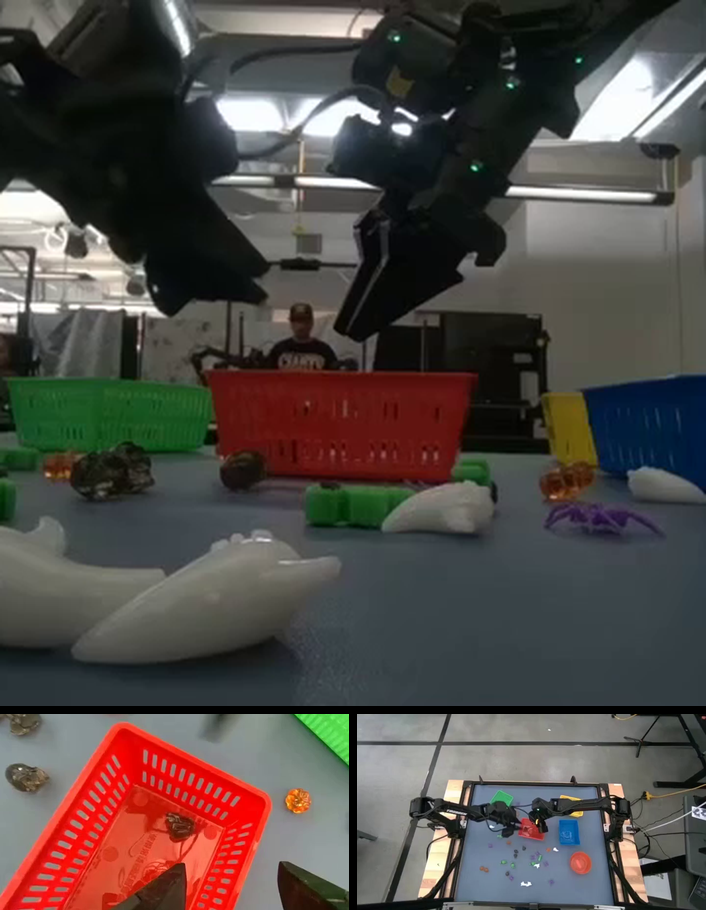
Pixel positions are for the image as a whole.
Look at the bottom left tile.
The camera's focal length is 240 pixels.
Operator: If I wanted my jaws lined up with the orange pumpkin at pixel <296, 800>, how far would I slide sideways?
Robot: The lateral move that lines the hand up with the orange pumpkin at pixel <296, 800> is 7.2 centimeters to the right.
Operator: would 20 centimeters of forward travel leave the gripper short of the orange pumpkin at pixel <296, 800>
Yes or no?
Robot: no
